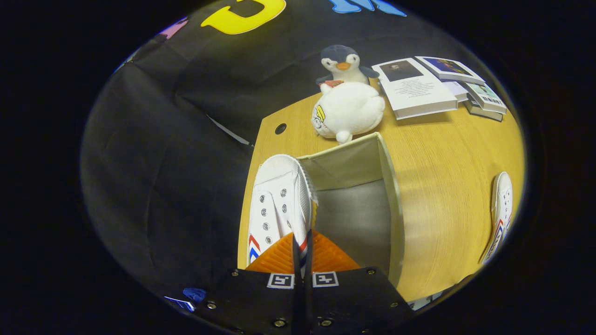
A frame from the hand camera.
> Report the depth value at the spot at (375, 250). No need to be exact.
From where the picture was taken, the spot at (375, 250) is about 24cm away.
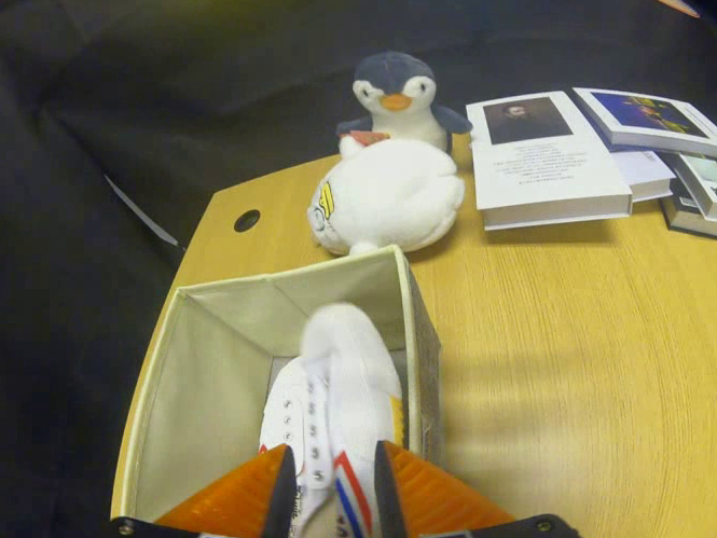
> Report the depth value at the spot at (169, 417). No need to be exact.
From where the picture was taken, the spot at (169, 417) is about 22cm away.
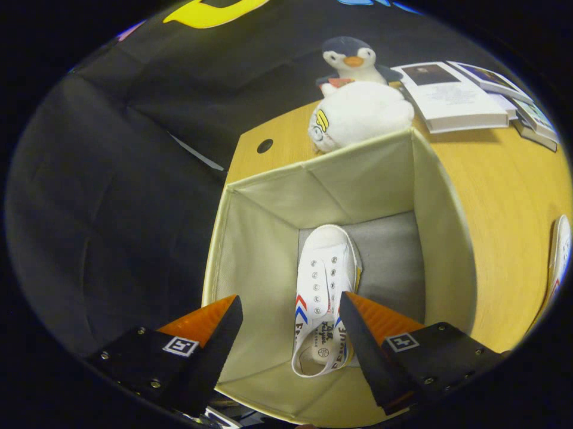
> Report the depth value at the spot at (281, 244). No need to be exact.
From where the picture was taken, the spot at (281, 244) is about 27cm away.
